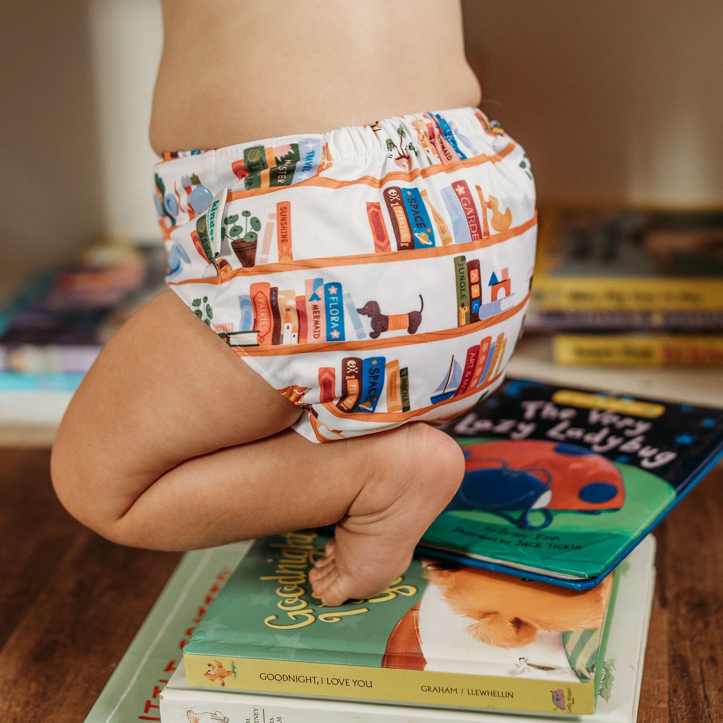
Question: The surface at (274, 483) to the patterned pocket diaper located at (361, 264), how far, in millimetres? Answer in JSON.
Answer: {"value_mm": 137}

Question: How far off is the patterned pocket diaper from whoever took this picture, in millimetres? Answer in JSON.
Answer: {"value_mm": 680}

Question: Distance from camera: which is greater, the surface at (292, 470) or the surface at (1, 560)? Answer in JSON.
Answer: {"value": "surface at (1, 560)"}

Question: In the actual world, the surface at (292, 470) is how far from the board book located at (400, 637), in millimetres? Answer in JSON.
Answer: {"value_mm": 108}

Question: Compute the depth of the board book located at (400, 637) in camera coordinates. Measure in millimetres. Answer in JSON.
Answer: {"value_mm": 720}

